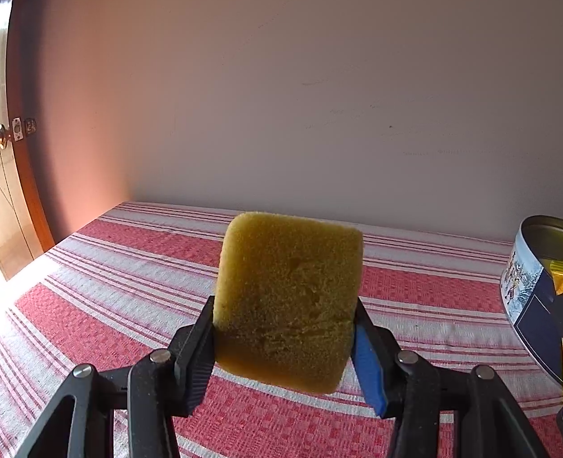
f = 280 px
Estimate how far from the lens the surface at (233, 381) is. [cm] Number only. 17.1
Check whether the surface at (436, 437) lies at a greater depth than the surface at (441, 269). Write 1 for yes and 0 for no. 0
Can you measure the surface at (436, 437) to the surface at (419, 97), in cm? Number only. 35.3
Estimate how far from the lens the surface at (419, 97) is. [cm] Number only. 28.8
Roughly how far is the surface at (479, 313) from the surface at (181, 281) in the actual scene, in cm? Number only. 30.5
